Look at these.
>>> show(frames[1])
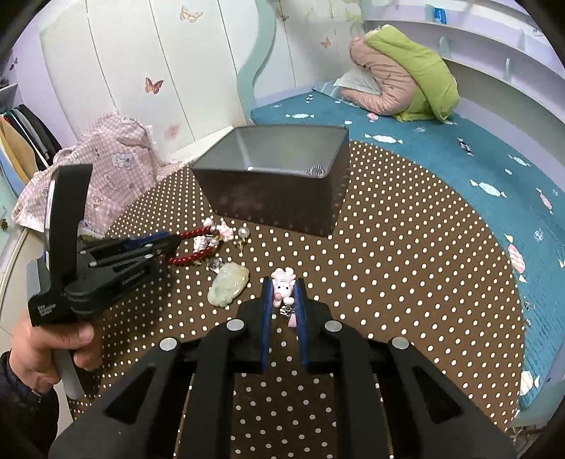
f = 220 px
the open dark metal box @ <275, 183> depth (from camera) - 17.3 cm
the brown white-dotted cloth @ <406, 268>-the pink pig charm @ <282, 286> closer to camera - the pink pig charm
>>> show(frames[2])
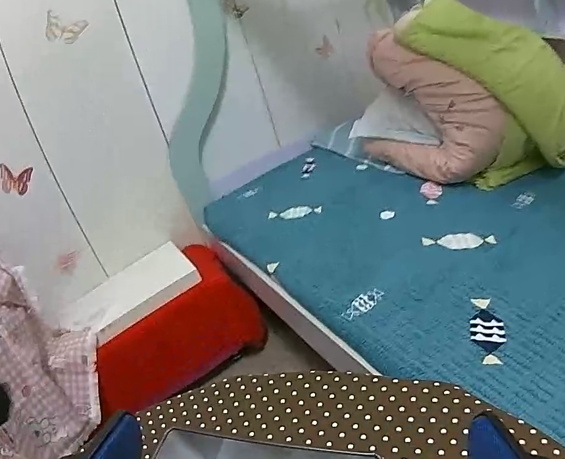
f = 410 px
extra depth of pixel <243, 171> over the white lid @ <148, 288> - 31.7 cm
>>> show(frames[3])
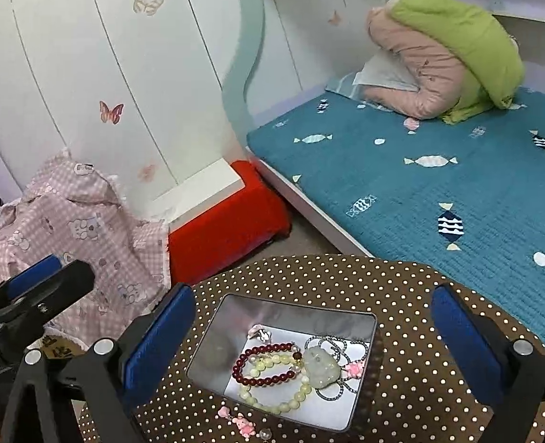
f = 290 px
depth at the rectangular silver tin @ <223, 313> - 26.6 cm
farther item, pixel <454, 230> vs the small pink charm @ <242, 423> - pixel <454, 230>
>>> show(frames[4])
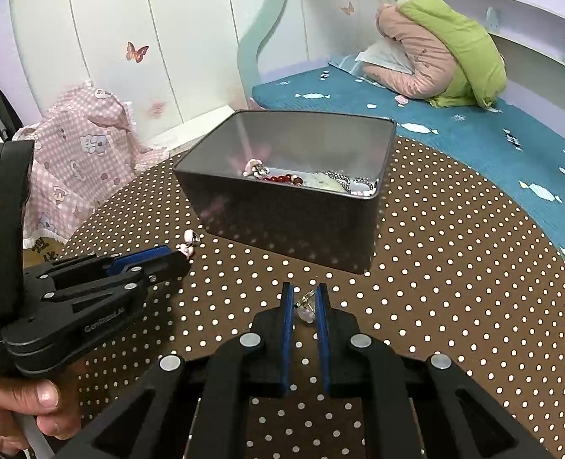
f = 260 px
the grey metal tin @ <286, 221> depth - 15.8 cm
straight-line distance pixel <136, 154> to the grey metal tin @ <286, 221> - 118.6 cm
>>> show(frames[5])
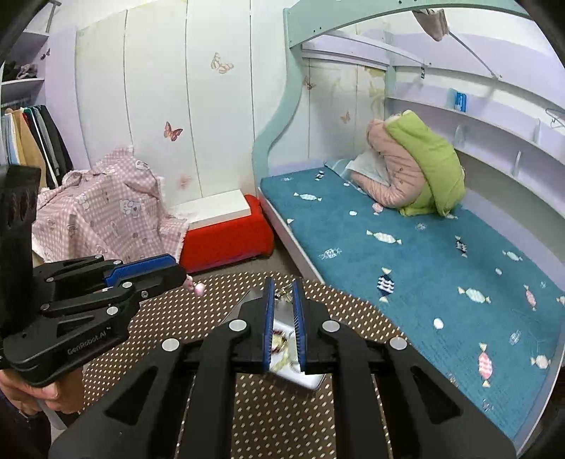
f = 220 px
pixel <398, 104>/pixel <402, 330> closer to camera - pixel <402, 330>
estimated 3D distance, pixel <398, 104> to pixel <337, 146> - 64.8 cm
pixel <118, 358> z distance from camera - 24.3 cm
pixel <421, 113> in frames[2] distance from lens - 114.2 cm
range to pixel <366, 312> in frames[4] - 15.0 cm
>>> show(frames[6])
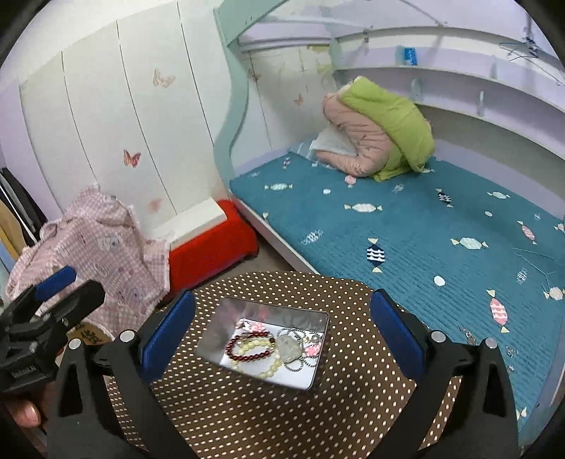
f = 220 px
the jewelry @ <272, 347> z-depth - 26.8 cm
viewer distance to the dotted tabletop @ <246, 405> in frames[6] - 21.0 cm
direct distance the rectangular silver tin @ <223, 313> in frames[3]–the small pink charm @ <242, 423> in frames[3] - 11.0 cm
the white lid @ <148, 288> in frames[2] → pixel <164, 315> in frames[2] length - 11.4 cm
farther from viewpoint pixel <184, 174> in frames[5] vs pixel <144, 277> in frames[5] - pixel <184, 174> in frames[5]
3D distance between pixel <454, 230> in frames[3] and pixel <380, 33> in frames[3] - 88.3 cm
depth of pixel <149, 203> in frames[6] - 122.5 cm
